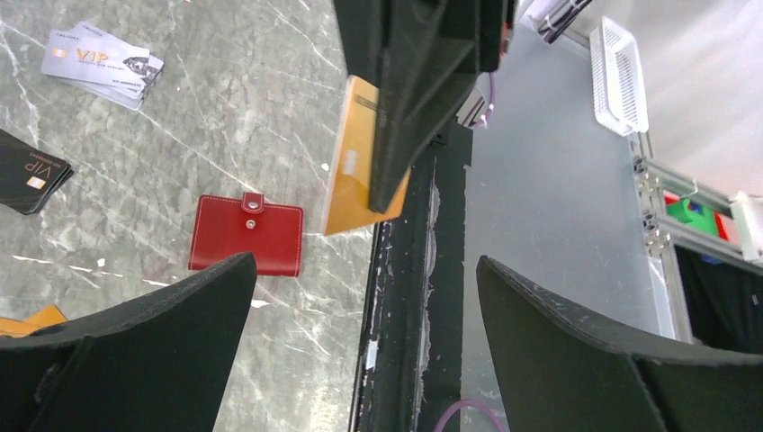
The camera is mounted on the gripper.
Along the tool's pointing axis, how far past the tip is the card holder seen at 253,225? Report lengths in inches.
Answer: 6.4 inches
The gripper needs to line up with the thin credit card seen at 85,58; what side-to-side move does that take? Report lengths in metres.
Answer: 0.296 metres to the left
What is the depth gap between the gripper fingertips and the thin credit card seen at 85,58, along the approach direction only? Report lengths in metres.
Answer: 0.288 metres
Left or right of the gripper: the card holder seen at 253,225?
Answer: left
